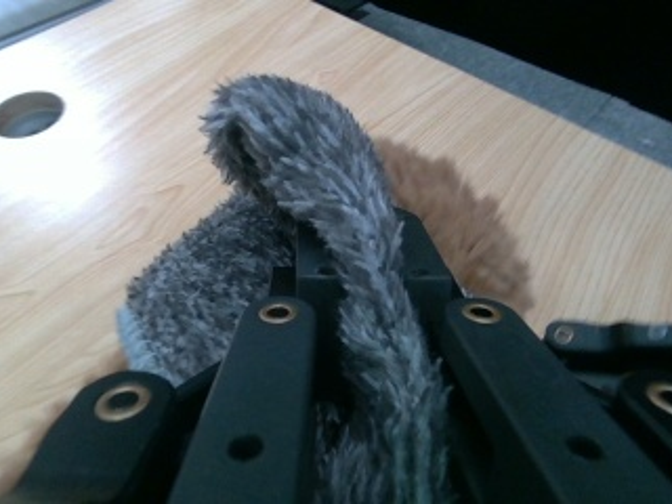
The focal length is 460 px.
the spot at pixel (95, 57) z distance from camera - 35 centimeters
the spot at pixel (639, 320) depth from viewpoint - 24 centimeters
the spot at pixel (316, 53) distance from the spot at pixel (95, 57) - 17 centimeters
the spot at pixel (51, 385) distance to camera - 21 centimeters
the spot at pixel (316, 53) camera depth - 36 centimeters
foreground pick, the spot at pixel (19, 148) vs the spot at pixel (370, 393) - the spot at pixel (370, 393)
